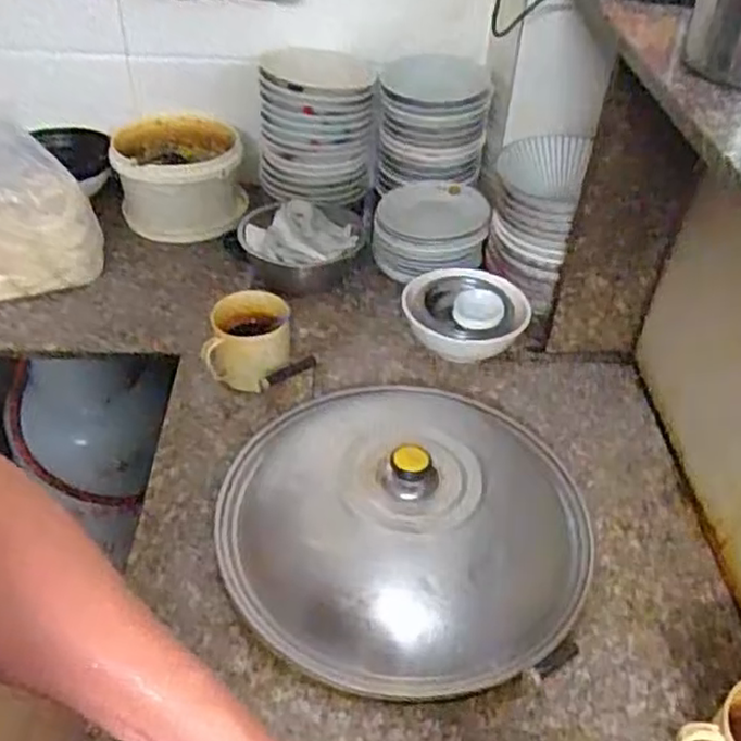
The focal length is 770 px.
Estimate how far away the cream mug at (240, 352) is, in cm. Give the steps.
Opposite edges: (249, 289), (249, 393)
True size ~ 13.4 cm
Apparent size = 393 - 289 = 104 px
Distance from the camera = focal length * true size / apparent size = 770 * 13.4 / 104 = 99.2 cm
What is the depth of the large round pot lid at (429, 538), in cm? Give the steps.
Opposite edges: (214, 543), (594, 543)
True size ~ 40.1 cm
Apparent size = 594 - 214 = 380 px
Distance from the camera = focal length * true size / apparent size = 770 * 40.1 / 380 = 81.3 cm
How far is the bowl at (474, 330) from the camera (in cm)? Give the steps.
Opposite edges: (403, 313), (532, 313)
True size ~ 17.9 cm
Apparent size = 532 - 403 = 129 px
Distance from the camera = focal length * true size / apparent size = 770 * 17.9 / 129 = 106.8 cm
